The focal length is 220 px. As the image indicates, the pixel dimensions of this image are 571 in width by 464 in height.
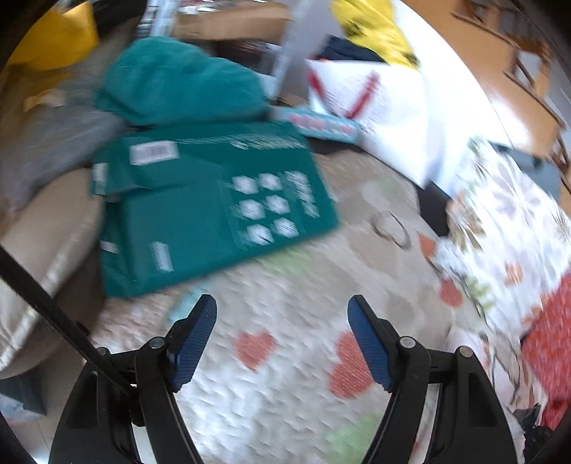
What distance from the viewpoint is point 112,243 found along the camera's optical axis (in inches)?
7.25

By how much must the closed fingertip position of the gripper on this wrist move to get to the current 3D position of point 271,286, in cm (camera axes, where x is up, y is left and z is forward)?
(-2.2, 1.3, 13.1)

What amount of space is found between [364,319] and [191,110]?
358mm

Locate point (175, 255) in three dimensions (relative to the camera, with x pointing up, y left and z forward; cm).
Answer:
(-1.7, 11.5, 21.6)

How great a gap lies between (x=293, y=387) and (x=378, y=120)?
0.57 m

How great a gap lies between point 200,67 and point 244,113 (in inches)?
4.84

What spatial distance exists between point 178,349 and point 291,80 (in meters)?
0.73

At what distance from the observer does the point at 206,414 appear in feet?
0.48

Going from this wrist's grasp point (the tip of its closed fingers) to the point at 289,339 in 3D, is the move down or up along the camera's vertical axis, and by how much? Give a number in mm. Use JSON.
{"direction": "down", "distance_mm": 76}

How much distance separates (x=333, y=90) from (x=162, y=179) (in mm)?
446

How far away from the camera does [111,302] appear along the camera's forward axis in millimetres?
181

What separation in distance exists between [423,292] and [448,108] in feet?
2.02

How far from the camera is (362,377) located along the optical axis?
0.21 meters

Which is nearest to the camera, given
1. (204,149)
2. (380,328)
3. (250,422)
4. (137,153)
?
(380,328)

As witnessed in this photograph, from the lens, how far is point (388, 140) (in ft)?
1.58

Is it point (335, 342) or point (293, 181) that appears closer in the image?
point (335, 342)

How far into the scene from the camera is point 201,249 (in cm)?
23.3

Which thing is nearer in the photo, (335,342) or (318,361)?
(318,361)

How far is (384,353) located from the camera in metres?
0.07

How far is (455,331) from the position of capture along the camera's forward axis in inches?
11.92

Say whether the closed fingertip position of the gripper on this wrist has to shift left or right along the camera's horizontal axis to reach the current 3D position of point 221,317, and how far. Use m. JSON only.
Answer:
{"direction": "left", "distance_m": 0.065}

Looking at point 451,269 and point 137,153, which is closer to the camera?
point 137,153

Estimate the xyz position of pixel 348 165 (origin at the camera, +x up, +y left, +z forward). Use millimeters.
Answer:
(171, -154, 475)

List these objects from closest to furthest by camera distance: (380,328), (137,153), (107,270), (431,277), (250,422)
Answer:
(380,328)
(250,422)
(107,270)
(137,153)
(431,277)

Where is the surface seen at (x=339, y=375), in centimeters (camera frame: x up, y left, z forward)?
(-15.6, -6.5, 21.0)

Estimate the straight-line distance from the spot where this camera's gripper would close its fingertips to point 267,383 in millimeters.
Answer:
122

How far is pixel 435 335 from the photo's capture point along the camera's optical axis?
0.29 metres
